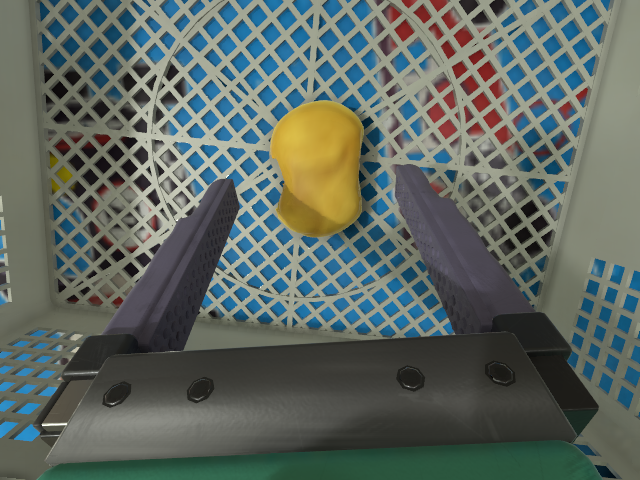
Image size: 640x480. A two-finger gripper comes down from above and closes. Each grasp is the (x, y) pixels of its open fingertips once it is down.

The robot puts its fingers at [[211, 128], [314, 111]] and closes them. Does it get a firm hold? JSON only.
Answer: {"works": false, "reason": "finger_hits_object"}

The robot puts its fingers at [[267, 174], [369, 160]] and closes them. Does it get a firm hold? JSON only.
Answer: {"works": true}

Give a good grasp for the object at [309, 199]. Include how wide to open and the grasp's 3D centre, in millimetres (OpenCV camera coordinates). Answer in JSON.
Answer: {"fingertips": [[259, 170], [373, 172]], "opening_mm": 74, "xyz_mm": [-3, -45, 212]}

